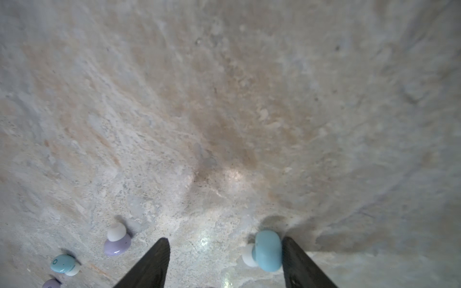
Relative to my fingers, the lilac earbud seen at [117, 243] is on my left.
The remaining forward travel before the fingers are even with the lilac earbud seen at [117, 243] is 2.0 cm.
